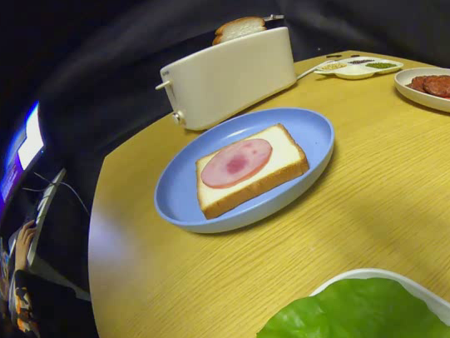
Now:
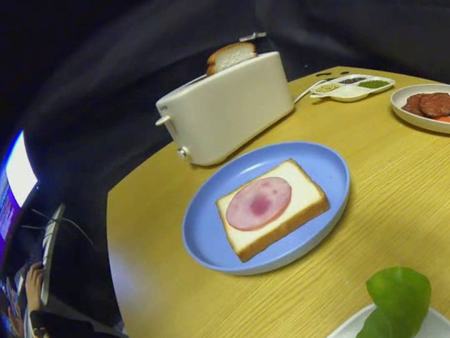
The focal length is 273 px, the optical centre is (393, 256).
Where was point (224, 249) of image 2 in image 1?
[191, 205]
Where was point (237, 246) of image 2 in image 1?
[204, 202]
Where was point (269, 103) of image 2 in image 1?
[270, 74]
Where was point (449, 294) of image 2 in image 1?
[431, 272]
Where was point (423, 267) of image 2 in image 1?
[404, 239]
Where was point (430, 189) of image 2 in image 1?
[423, 161]
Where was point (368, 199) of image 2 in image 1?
[352, 166]
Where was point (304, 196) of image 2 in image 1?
[283, 157]
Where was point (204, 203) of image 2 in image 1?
[184, 162]
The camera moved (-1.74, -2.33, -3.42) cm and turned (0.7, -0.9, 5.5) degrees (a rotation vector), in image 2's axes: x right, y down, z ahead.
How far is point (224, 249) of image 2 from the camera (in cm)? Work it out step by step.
Same point in image 1: (191, 205)
Lens distortion: too large to triangulate
Depth ≈ 24.5 cm
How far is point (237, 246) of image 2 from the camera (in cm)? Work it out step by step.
Same point in image 1: (204, 202)
Lens distortion: too large to triangulate
Depth ≈ 23.2 cm
